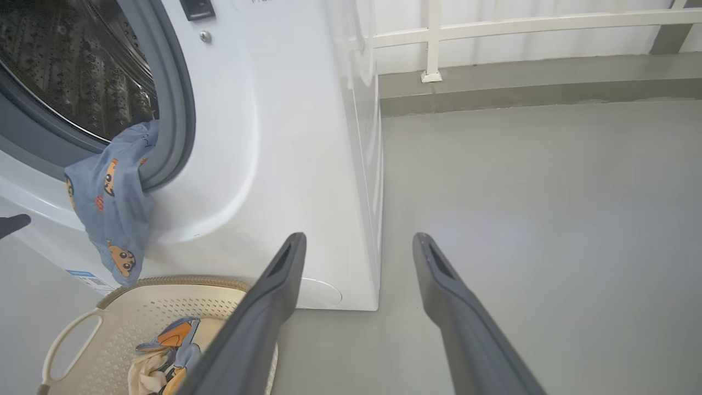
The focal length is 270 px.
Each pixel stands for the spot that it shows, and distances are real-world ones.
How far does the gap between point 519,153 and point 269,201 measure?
2.304 feet

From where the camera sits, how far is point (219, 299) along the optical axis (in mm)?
418

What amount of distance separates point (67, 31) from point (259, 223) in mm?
501

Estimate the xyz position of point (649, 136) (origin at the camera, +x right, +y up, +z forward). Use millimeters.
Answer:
(799, 167, 691)

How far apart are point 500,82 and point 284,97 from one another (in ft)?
3.090

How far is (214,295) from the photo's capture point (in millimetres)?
415

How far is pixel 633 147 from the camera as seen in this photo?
670mm

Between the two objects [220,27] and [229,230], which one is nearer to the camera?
[220,27]

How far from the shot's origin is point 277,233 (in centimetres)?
32.1

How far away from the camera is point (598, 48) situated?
900mm

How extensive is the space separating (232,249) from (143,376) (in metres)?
0.225

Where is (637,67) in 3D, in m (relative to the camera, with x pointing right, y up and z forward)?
(0.940, 0.432, 0.839)

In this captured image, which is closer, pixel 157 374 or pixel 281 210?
pixel 281 210

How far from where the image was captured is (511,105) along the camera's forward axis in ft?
2.966

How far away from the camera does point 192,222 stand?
0.344 metres

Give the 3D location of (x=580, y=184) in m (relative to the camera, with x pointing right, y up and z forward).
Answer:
(0.521, 0.032, 0.605)

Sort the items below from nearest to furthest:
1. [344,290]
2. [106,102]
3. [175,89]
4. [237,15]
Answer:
[237,15] → [175,89] → [344,290] → [106,102]

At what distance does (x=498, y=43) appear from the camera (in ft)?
3.089

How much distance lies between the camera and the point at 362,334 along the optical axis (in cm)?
43.6

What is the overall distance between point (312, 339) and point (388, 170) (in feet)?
1.521

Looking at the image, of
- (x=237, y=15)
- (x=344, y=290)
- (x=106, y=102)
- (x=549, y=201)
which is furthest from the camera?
(x=549, y=201)

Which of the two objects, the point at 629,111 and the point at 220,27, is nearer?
the point at 220,27

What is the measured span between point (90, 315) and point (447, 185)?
714 mm
